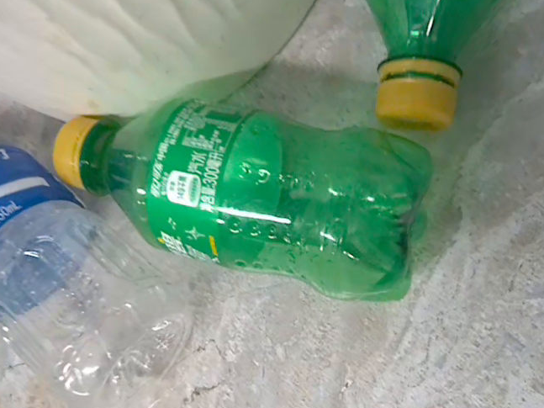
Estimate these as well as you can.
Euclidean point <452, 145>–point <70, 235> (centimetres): 16.3
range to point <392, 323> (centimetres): 23.6
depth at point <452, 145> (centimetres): 24.2
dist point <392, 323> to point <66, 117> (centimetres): 17.1
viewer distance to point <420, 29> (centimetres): 21.4
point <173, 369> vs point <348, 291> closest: point <348, 291>
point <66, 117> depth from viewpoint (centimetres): 26.8
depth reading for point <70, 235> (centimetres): 23.1
